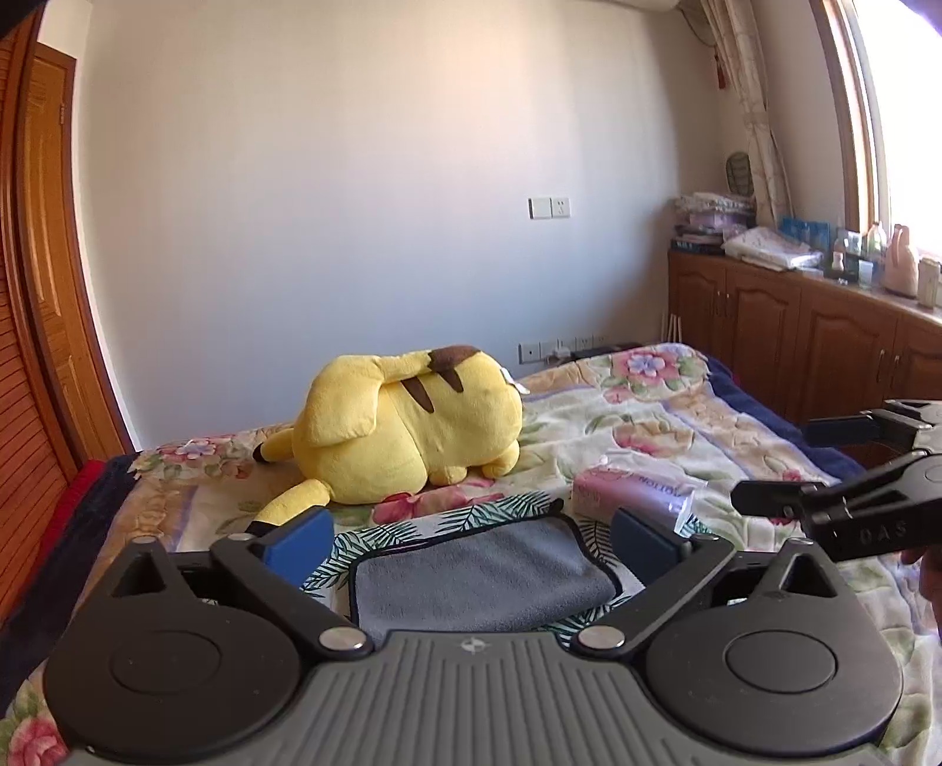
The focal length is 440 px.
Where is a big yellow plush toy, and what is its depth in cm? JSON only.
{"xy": [381, 426], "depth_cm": 65.9}
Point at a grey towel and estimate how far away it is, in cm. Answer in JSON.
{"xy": [518, 575], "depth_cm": 48.4}
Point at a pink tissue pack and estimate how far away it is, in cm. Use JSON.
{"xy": [603, 490], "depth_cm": 55.1}
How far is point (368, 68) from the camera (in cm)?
120.7
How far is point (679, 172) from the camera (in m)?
1.626
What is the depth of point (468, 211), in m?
1.530
